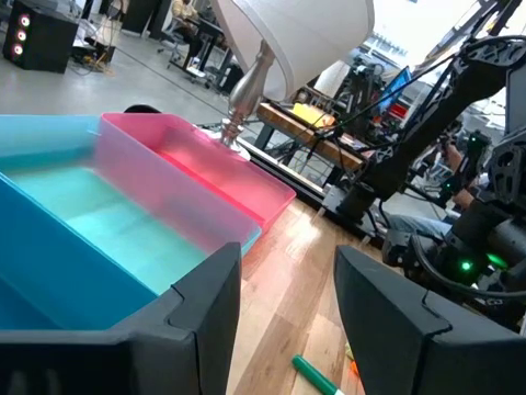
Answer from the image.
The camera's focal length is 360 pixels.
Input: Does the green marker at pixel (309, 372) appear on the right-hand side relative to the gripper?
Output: yep
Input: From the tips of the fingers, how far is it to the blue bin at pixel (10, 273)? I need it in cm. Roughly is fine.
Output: roughly 25 centimetres
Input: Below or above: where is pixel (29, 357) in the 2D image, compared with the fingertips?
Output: below
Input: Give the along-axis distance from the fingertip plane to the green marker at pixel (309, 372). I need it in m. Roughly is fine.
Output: roughly 0.15 metres
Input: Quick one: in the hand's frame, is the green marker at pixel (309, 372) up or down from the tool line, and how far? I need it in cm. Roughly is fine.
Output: down: 20 centimetres
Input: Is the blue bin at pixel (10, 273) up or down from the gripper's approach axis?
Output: down
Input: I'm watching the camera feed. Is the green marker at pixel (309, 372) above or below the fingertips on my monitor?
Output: below
